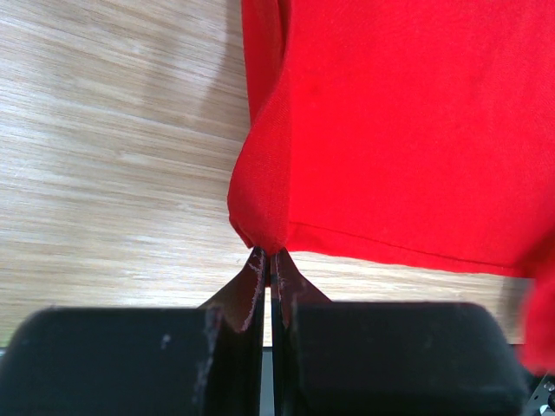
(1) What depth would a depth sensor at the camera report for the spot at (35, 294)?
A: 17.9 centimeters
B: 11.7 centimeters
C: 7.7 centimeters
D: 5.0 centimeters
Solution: A
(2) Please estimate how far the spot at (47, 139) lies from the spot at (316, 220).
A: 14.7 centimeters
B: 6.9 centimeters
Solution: A
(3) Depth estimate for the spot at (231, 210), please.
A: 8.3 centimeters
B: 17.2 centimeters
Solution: B
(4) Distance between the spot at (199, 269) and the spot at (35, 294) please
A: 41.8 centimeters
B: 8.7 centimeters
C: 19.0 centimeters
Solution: B
